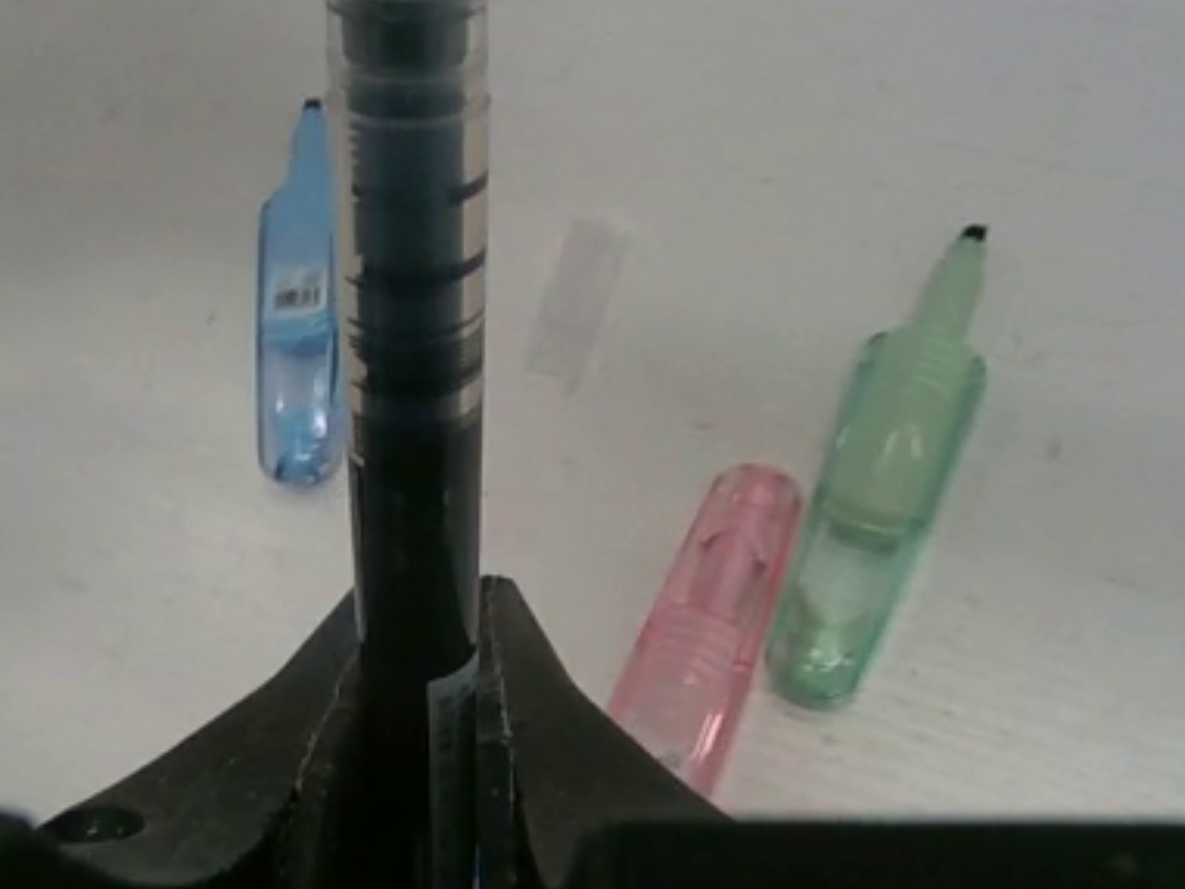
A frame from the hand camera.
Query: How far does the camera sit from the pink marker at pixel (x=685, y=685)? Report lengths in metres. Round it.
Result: 0.26
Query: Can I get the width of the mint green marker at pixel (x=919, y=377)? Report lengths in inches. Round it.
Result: 1
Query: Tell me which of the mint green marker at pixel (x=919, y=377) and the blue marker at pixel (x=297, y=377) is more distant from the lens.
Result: blue marker
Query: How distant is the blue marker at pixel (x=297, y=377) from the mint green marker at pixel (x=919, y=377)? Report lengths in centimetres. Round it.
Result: 15
